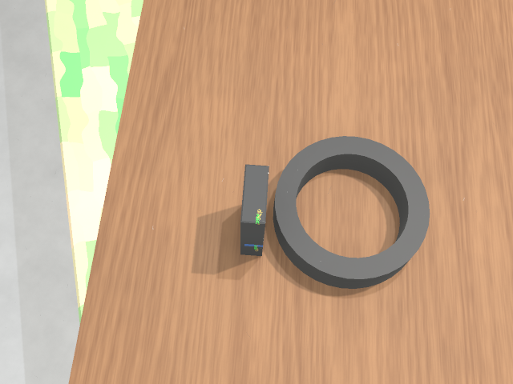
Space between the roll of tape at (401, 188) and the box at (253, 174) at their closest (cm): 0.6
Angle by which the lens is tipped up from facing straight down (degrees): 24
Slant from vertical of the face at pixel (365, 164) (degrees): 0
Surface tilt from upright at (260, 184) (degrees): 90
